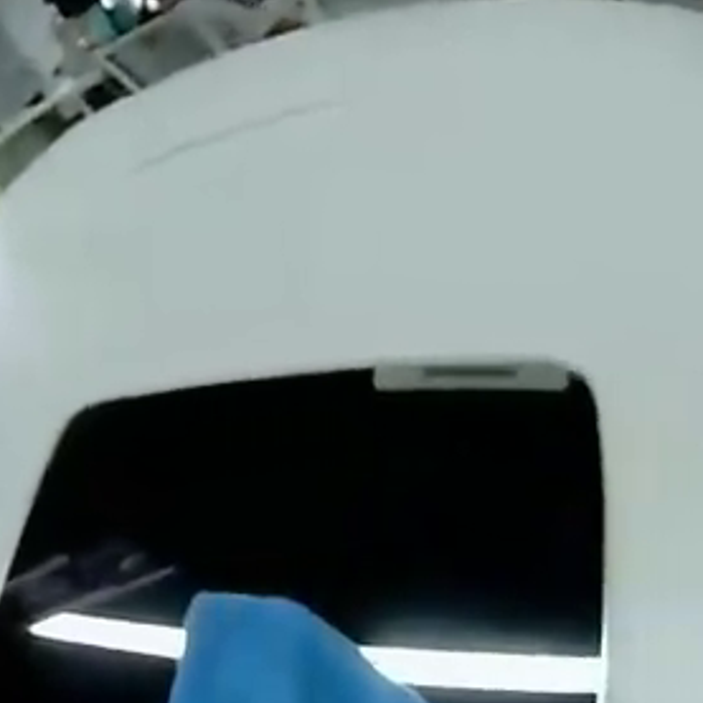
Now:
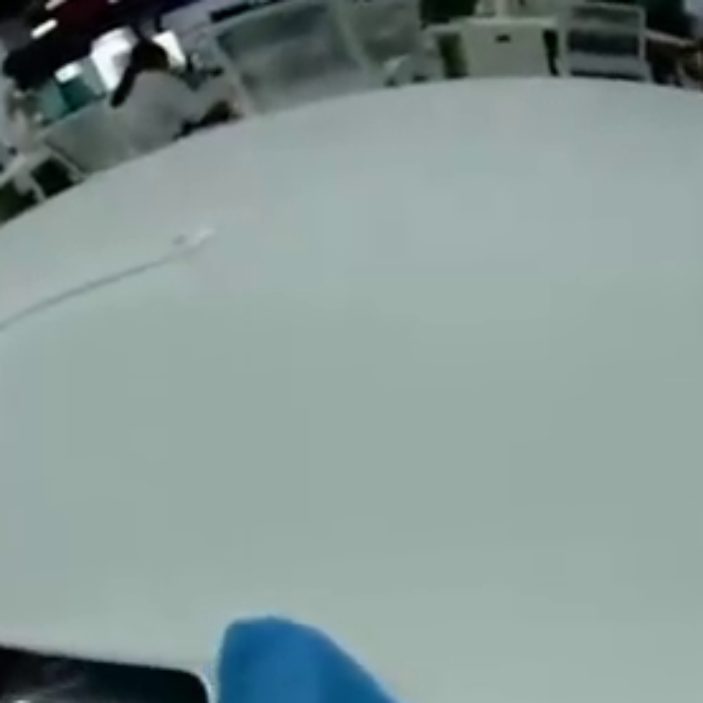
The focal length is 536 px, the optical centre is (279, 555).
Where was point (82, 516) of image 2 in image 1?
[337, 265]
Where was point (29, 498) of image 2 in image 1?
[250, 264]
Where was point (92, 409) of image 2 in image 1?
[305, 196]
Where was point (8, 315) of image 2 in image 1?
[137, 163]
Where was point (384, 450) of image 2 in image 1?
[645, 225]
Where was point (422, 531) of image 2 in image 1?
[702, 280]
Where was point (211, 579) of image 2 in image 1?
[527, 300]
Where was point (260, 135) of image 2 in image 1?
[370, 27]
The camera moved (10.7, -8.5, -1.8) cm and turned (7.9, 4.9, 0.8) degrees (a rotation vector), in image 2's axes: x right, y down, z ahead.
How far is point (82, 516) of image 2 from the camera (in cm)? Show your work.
In image 1: (337, 265)
Lens distortion: too large to triangulate
Depth by eye ≈ 26.3 cm
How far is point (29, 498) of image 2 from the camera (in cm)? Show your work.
In image 1: (250, 264)
Lens distortion: too large to triangulate
Depth by eye ≈ 29.0 cm
